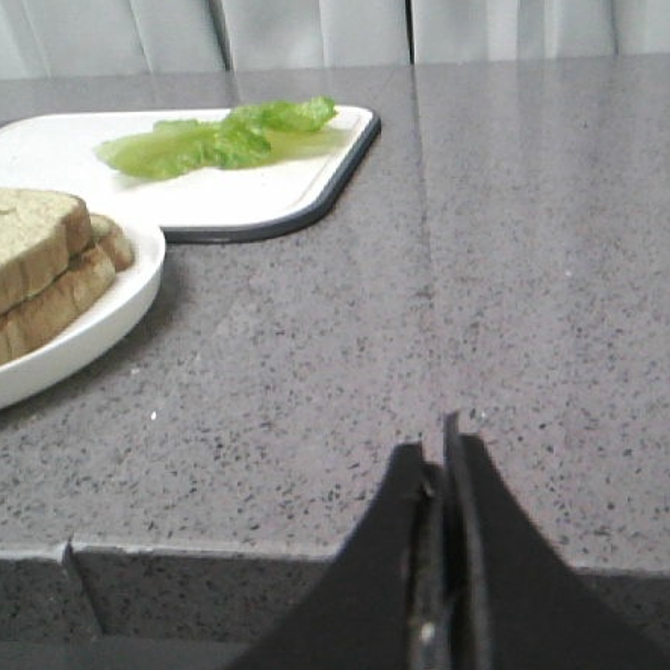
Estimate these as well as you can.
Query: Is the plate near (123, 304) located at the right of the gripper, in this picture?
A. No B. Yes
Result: A
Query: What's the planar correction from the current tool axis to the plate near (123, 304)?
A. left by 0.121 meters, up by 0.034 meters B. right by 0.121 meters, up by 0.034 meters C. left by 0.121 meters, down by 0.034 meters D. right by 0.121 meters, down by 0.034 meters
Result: C
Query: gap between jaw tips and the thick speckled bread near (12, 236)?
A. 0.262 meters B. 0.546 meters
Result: A
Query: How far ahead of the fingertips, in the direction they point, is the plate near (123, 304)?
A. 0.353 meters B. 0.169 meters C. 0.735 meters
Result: B
